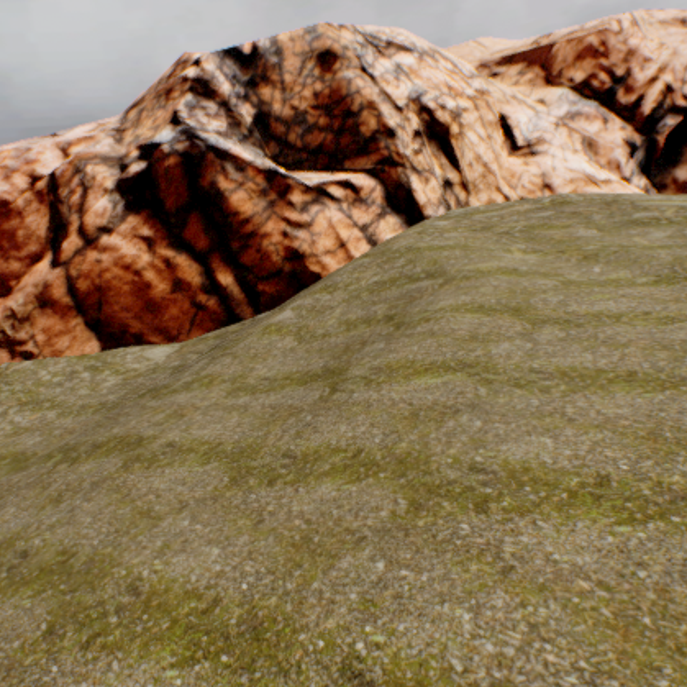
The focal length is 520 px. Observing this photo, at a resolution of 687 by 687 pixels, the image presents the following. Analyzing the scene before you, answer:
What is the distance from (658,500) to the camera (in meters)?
5.33

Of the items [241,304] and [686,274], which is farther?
[241,304]

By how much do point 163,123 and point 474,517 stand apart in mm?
24747

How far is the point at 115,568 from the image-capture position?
20.0ft

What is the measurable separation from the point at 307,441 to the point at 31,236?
74.4 ft

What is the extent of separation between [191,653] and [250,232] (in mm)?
20325

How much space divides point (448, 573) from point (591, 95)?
140 feet

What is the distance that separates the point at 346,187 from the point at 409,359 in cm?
1556

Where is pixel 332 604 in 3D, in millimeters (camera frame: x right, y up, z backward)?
(-119, -2386, -4644)

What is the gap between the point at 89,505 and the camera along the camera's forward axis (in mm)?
8166

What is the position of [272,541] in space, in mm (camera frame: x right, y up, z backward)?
(-829, -2292, -5836)

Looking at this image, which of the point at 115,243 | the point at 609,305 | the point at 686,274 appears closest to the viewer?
the point at 609,305

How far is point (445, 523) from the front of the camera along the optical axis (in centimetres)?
546

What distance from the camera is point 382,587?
4.72 meters

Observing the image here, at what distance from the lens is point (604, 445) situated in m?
6.43

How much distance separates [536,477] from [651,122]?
41.4 m

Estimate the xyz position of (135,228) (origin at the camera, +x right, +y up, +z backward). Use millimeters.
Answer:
(-9459, 5128, -23144)

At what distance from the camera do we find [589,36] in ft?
130

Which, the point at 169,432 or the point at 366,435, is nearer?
the point at 366,435

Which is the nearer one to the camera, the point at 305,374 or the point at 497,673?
the point at 497,673

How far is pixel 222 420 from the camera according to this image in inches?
411

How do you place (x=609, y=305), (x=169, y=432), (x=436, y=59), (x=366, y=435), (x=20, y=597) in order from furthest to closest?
1. (x=436, y=59)
2. (x=609, y=305)
3. (x=169, y=432)
4. (x=366, y=435)
5. (x=20, y=597)

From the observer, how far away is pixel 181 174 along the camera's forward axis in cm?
2287
